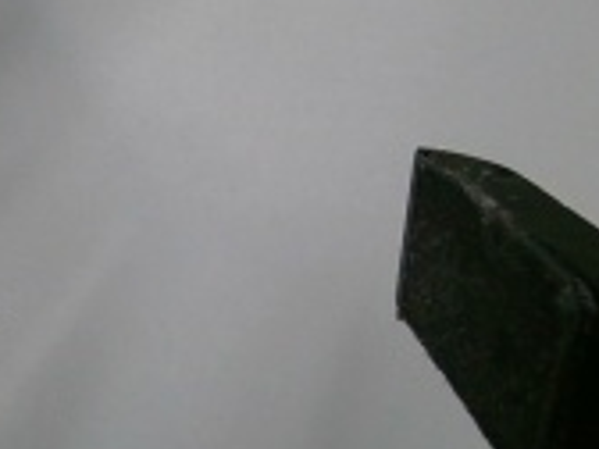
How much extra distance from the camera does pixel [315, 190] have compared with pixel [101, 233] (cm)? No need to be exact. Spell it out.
Three centimetres.

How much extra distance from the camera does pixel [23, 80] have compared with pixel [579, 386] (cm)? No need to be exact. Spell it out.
Eleven centimetres.

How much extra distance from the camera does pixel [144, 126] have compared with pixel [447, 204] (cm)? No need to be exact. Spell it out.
Ten centimetres.

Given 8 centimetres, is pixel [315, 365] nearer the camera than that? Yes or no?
No.

